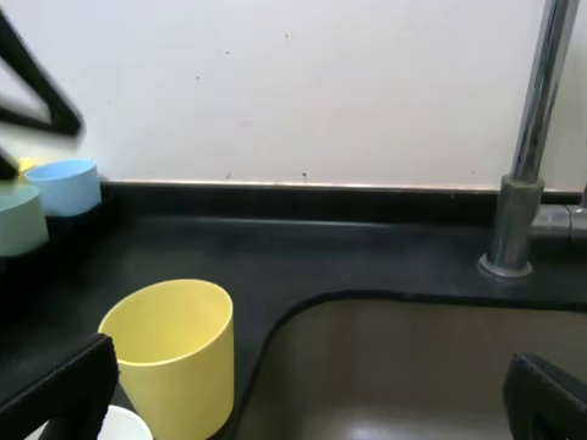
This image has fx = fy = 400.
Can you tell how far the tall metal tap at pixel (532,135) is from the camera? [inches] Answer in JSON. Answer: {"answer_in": 13.5}
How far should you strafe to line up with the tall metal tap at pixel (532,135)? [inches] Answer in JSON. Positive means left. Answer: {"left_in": -7.3}
